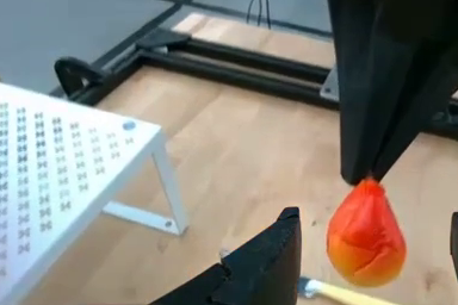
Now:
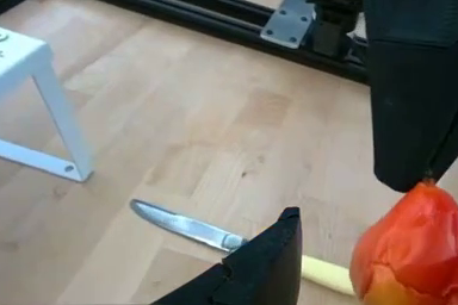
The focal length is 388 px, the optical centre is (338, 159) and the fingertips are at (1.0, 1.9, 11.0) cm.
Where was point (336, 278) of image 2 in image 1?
out of view
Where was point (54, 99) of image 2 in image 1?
[163, 169]
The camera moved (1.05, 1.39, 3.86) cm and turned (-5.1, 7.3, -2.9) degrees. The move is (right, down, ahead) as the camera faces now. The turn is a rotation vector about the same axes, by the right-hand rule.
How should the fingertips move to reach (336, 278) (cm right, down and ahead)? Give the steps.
Match in image 1: out of view, so can't triangulate
Depth ≈ 31.6 cm
Right of the camera = (x - centre x) · depth / focal length = (336 - 338) · 31.6 / 388 = -0.2 cm
Down from the camera = (y - centre y) · depth / focal length = (278 - 159) · 31.6 / 388 = 9.7 cm
Offset = (right, down, depth) - fingertips = (-0.2, 9.7, 31.6) - (1.0, 1.9, 11.0) = (-1.2, 7.8, 20.6) cm
If I closed now, would that point be between the fingertips? no
